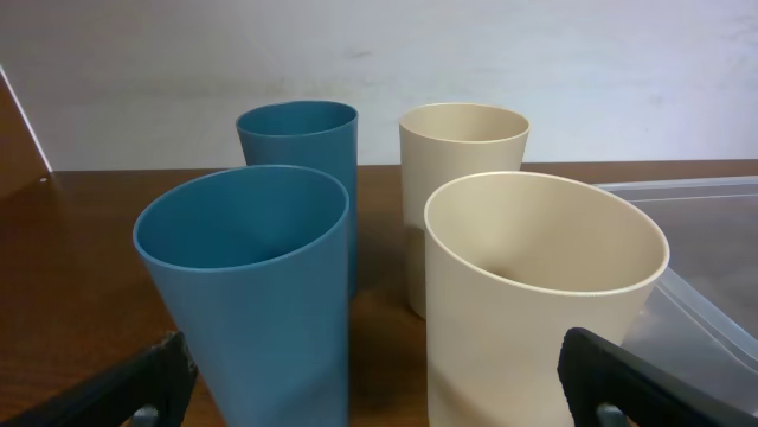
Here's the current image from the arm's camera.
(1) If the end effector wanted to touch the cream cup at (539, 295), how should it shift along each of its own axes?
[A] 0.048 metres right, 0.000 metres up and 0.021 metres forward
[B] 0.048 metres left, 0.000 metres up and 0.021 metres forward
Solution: A
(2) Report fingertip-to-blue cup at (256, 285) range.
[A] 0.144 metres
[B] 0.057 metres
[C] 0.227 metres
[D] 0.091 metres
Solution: B
